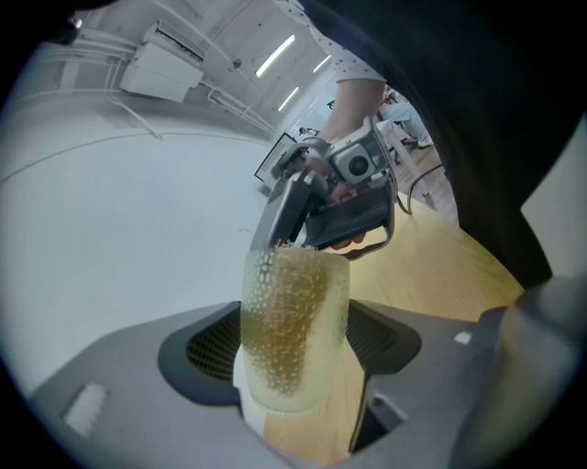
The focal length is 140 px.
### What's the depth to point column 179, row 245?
roughly 421 mm

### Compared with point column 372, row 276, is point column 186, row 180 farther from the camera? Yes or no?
yes

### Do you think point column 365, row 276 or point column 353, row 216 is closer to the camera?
point column 353, row 216

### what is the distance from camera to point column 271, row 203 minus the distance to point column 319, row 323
roughly 47 mm

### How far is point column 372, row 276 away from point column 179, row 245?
roughly 627 mm

